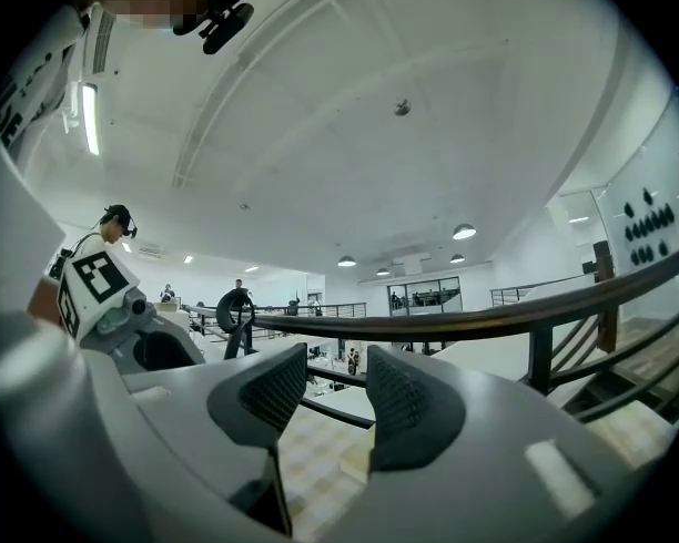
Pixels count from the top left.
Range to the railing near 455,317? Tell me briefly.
The depth of the railing near 455,317 is 39 centimeters.

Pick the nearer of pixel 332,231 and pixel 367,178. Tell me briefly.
Of pixel 367,178 and pixel 332,231, the one nearer the lens is pixel 367,178.

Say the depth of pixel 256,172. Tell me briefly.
Pixel 256,172 sits 264 centimeters from the camera.

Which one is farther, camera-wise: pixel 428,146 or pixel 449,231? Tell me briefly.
Ranking pixel 428,146 and pixel 449,231 by depth, the farther comes out as pixel 449,231.

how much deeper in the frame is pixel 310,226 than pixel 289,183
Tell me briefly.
Measured from the camera, pixel 310,226 sits behind pixel 289,183 by 133 centimeters.

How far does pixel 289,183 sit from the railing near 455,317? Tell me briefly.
A string stretched from the railing near 455,317 to pixel 289,183 would measure 343 centimeters.

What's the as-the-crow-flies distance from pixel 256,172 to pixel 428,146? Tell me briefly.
The vector from pixel 256,172 to pixel 428,146 has a length of 306 centimeters.

